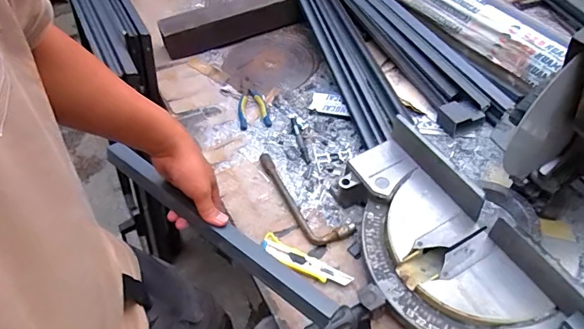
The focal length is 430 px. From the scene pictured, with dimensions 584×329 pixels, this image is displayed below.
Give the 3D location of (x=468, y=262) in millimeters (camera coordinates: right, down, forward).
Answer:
(273, 152, 670)

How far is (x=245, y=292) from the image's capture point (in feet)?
4.804

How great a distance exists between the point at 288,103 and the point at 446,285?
22.28 inches

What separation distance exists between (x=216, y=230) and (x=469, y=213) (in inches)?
16.51

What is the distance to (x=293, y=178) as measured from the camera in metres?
0.894

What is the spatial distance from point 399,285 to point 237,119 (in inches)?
21.08

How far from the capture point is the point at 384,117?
37.14 inches

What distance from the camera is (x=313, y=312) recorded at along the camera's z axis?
0.553 m

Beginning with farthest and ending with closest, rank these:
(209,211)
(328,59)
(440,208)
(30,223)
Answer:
(328,59), (440,208), (209,211), (30,223)

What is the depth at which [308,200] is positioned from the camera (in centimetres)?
85.8

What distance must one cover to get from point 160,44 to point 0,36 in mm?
933

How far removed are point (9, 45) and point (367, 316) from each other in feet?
2.004

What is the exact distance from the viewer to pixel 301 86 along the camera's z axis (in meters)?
1.081

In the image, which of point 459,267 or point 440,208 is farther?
point 440,208

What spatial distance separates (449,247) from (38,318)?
1.925 feet

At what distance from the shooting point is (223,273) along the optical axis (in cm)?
151.3

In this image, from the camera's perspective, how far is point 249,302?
4.732ft

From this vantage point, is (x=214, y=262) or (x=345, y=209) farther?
(x=214, y=262)

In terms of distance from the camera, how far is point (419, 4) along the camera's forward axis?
1.099m

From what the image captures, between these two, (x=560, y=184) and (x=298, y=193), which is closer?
(x=560, y=184)

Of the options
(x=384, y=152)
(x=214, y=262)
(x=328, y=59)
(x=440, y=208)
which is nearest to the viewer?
(x=440, y=208)

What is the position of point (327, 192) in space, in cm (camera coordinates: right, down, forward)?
(7.1, 5.6, 86.4)

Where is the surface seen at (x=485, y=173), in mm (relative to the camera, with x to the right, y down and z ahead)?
(337, 15, 750)
